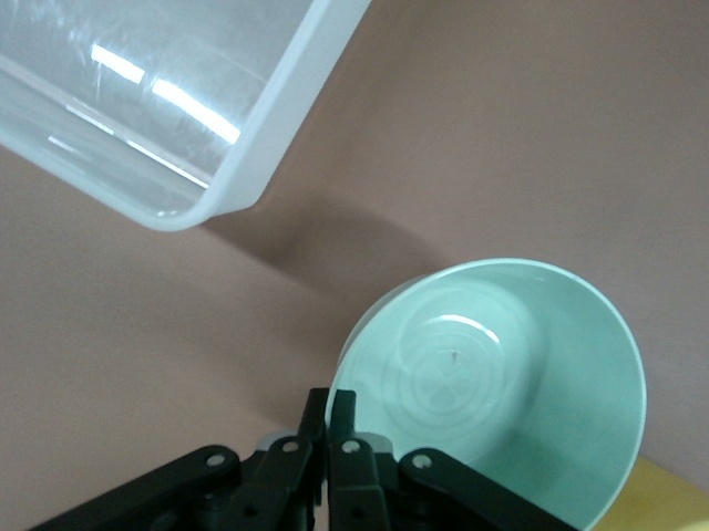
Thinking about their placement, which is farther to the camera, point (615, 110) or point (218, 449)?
point (615, 110)

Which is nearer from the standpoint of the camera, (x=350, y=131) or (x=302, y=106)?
(x=302, y=106)

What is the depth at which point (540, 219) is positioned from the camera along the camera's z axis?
22.5 centimetres

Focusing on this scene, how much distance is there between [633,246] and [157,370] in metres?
0.261

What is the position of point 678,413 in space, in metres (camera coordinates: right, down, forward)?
(0.181, 0.081, 0.240)

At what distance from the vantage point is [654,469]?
0.722ft

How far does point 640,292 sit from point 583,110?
0.338 feet

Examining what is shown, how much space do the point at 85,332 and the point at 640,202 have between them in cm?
29.9

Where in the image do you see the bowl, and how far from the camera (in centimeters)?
[497,376], 19.3 centimeters

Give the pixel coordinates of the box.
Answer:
[265,144]

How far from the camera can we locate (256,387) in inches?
8.89

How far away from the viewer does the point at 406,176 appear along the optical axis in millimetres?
220

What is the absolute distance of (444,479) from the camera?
102mm

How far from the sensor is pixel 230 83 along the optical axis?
8.28 inches

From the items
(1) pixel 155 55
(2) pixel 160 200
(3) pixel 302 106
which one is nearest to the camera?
(2) pixel 160 200

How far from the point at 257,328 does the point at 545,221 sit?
0.161 meters

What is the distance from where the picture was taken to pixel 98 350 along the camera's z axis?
0.220 m

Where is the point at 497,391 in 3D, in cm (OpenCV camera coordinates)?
(6.3, 5.5, 19.4)

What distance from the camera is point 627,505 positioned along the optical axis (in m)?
0.190
